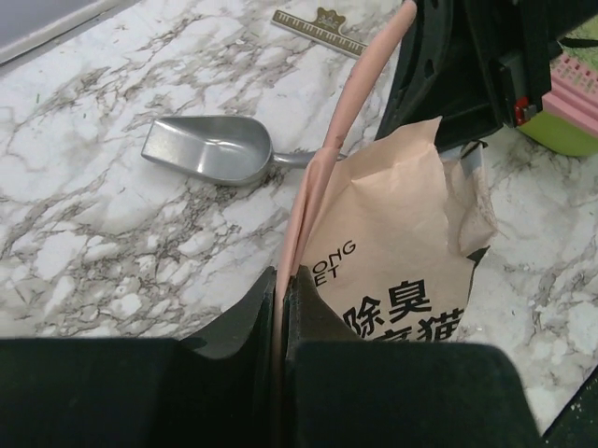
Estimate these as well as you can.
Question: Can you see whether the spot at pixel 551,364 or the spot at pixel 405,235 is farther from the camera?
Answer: The spot at pixel 551,364

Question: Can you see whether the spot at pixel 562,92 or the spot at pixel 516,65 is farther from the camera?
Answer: The spot at pixel 562,92

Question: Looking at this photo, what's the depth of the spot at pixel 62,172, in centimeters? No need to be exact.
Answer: 41 cm

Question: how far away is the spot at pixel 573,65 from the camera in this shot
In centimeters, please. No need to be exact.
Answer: 38 cm

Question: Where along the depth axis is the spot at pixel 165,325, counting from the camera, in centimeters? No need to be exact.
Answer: 36 cm

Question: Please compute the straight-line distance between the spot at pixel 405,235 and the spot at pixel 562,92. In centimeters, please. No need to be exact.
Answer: 32 cm

